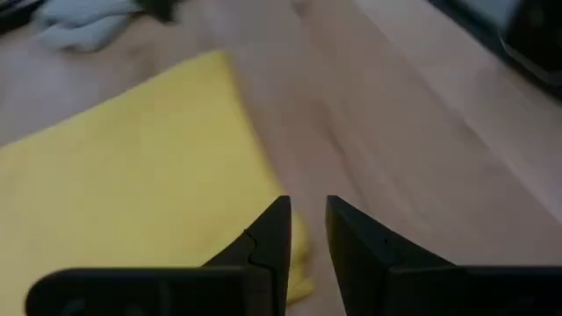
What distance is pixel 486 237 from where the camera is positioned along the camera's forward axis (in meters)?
0.125

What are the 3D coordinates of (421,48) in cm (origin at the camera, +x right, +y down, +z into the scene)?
(9.8, -7.9, 19.9)

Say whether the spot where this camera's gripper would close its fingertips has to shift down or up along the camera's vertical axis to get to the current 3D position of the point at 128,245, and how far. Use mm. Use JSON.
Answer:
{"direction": "down", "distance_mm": 32}

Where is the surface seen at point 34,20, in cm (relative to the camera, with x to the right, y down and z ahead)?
(-37.7, -21.2, 42.7)

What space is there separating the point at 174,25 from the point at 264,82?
0.542 feet

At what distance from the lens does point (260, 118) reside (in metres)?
0.199

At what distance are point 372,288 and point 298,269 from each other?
0.075 m

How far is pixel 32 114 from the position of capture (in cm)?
27.7

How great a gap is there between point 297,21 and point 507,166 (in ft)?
0.653

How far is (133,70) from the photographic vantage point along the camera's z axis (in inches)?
10.90

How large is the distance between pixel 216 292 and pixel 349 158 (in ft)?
0.452

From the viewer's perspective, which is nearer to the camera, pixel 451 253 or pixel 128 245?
pixel 451 253

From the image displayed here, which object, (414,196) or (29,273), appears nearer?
(414,196)

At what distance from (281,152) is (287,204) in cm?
8.4

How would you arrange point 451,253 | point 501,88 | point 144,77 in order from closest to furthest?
point 451,253 → point 501,88 → point 144,77

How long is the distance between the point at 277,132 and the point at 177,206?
7.8cm

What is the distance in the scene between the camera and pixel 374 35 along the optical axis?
220 mm

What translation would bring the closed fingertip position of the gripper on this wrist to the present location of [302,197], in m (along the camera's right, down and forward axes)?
(0.000, 0.002, 0.048)

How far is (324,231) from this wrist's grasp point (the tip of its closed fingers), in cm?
3.9

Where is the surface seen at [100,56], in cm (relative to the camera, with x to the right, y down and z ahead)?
(-20.2, -11.5, 31.1)

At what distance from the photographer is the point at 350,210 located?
0.092 metres

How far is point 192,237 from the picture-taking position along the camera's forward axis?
16.3 cm

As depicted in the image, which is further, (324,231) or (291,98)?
(291,98)

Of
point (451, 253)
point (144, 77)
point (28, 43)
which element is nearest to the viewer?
point (451, 253)

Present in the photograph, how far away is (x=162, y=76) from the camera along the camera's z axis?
253 millimetres

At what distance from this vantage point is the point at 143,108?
23.5 cm

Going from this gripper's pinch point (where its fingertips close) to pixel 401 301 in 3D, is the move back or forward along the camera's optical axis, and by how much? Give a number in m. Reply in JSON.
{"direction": "back", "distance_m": 0.056}
